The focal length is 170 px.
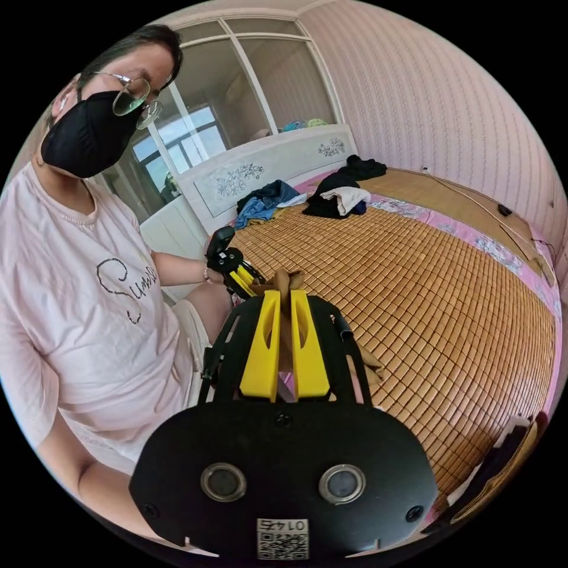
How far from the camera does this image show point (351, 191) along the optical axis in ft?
2.44

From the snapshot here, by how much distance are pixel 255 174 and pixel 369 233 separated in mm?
1034

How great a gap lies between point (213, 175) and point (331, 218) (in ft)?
3.07

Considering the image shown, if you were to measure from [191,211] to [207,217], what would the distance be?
181 millimetres

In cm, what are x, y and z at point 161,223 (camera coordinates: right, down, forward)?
(-101.6, -55.3, 109.1)

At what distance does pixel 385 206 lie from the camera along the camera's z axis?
2.480 feet

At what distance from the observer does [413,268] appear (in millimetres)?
450

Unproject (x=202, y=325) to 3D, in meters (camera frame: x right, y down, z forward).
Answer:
(-0.261, 0.114, 0.492)

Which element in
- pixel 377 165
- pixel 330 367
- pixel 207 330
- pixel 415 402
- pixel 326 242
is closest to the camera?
pixel 330 367

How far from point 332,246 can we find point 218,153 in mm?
1223

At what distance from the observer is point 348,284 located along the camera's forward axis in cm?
49.8

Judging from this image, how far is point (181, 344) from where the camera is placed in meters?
0.34

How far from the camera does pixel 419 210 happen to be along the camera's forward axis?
64.9cm

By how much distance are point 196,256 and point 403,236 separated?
155.6cm

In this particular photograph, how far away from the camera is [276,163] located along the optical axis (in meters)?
1.16

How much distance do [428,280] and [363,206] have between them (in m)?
0.54

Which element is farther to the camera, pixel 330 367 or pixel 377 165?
pixel 377 165

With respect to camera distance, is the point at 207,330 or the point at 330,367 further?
the point at 207,330

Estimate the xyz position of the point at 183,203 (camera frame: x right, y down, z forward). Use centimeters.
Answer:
(-81.1, -69.5, 108.9)

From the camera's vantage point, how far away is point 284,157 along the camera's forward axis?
3.807ft

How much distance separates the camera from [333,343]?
0.08 metres

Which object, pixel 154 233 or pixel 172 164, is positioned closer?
pixel 172 164

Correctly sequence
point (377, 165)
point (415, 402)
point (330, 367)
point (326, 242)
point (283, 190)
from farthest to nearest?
1. point (377, 165)
2. point (283, 190)
3. point (326, 242)
4. point (415, 402)
5. point (330, 367)
